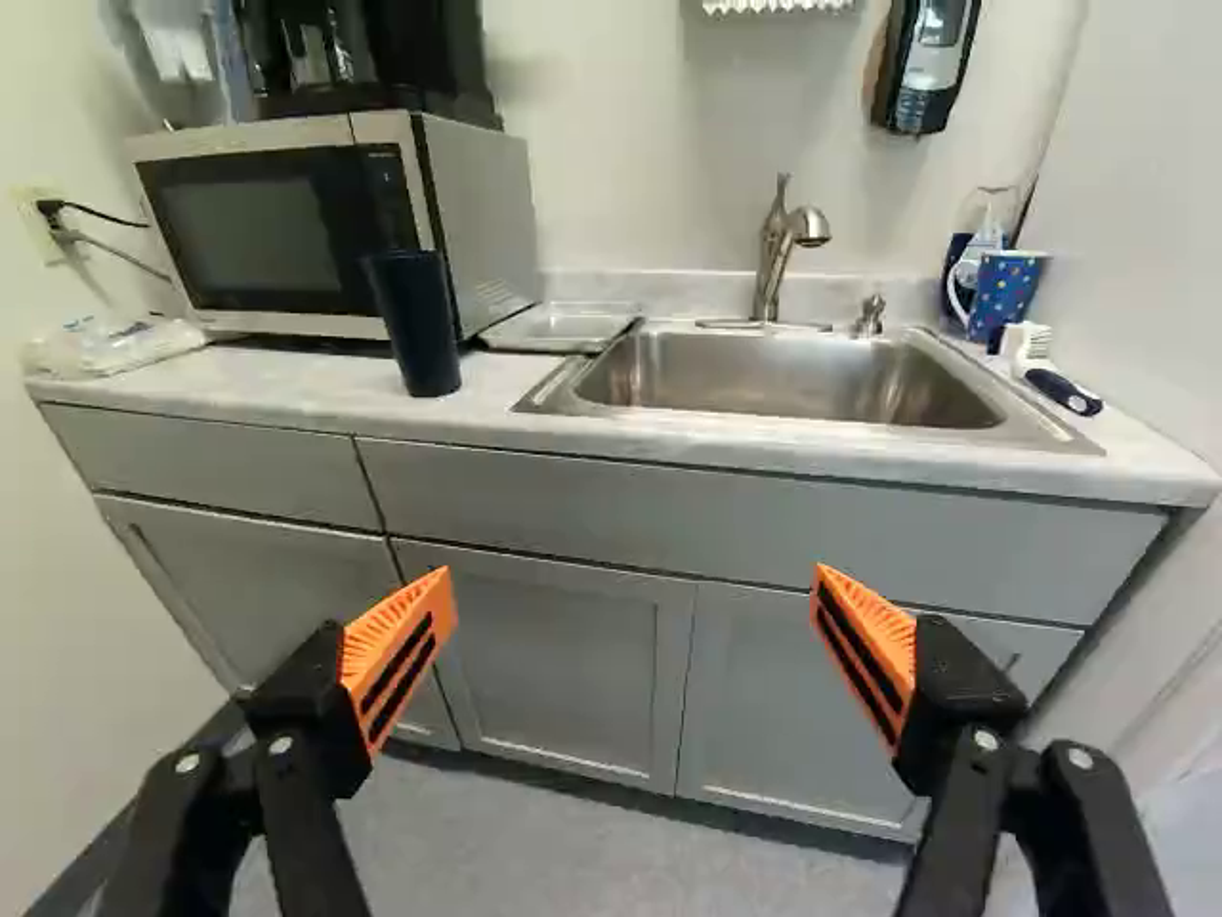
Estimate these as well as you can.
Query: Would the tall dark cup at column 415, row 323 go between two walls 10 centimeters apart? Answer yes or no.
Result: yes
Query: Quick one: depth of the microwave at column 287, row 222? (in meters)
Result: about 0.657 meters
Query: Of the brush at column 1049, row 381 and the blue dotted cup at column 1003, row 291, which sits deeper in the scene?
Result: the blue dotted cup
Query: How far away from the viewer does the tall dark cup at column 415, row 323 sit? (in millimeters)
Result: about 546 millimeters
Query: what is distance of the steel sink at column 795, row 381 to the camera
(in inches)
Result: about 34.9 inches
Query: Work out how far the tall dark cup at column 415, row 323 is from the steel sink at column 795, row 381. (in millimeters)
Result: about 672 millimeters
